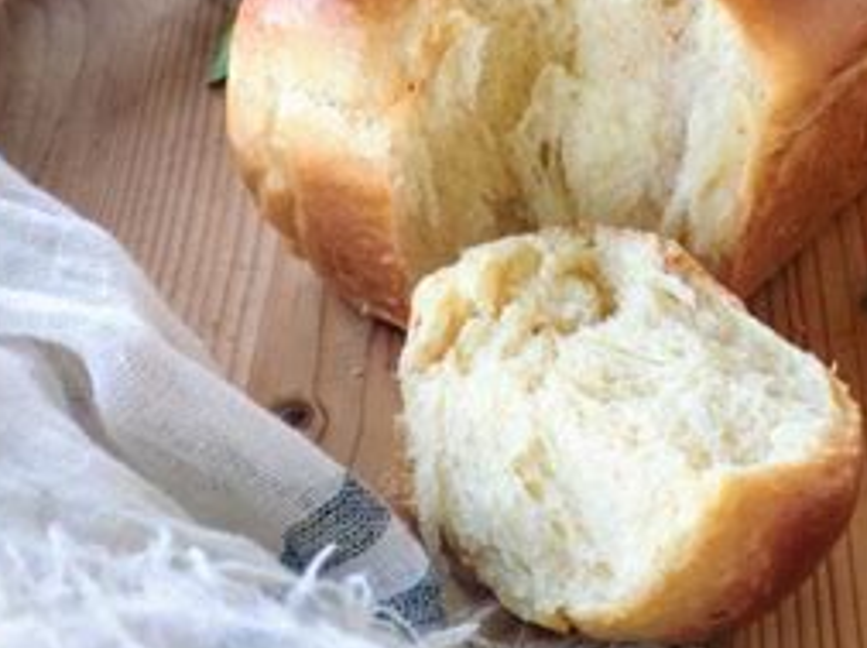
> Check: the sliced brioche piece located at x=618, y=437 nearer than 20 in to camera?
no
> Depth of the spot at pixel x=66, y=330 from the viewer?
24.6 in or so.
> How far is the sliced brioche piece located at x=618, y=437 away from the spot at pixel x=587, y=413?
Somewhere around 0.4 in.
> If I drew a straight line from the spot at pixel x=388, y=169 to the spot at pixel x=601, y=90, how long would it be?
Looks like 2.0 in.
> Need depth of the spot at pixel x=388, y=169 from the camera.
The camera is 26.1 in from the spot at pixel x=388, y=169.
